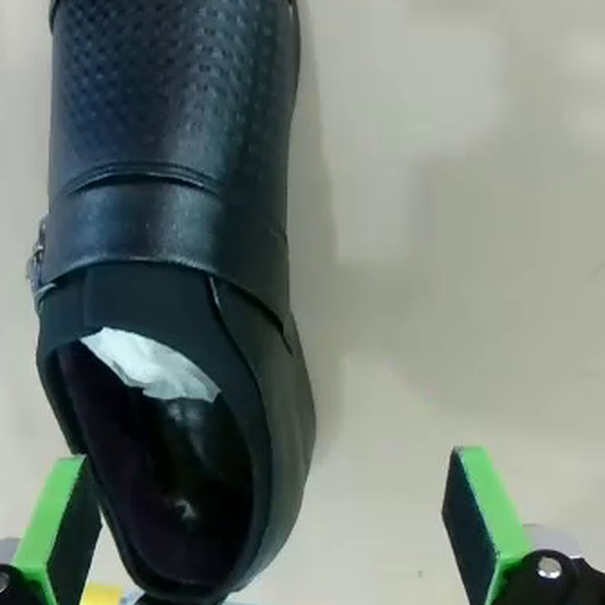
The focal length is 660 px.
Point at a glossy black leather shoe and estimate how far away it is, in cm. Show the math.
Position in the image: (176, 18)
Opposite edges: (42, 231), (284, 222)
Apparent span = sqrt((284 - 42)^2 + (231 - 222)^2) = 242 px
True span: about 7.1 cm
Distance = focal length * true span / apparent span = 660 * 7.1 / 242 = 19.4 cm
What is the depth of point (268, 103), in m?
0.189
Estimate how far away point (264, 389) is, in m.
0.171
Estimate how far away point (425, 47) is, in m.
0.208
